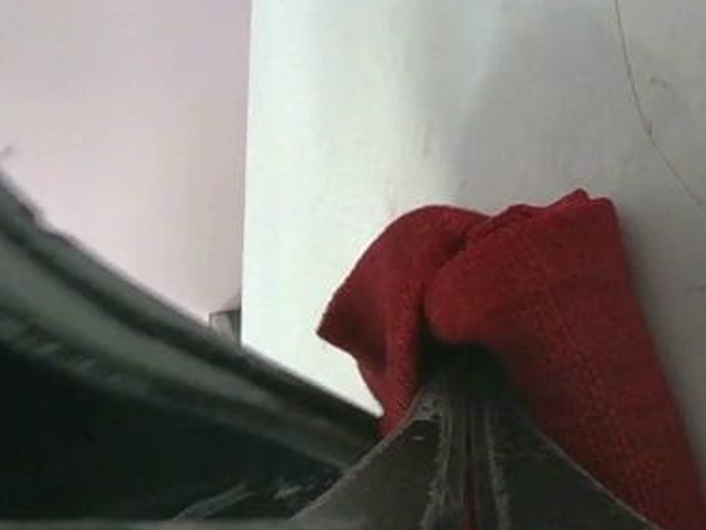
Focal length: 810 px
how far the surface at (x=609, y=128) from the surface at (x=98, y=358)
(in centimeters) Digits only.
7.8
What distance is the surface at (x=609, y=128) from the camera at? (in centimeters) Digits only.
11.8
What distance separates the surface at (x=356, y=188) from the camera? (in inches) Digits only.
9.4
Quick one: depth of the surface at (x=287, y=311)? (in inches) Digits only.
13.5
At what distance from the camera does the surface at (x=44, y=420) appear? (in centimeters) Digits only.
11.4
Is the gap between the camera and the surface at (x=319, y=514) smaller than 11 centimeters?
yes
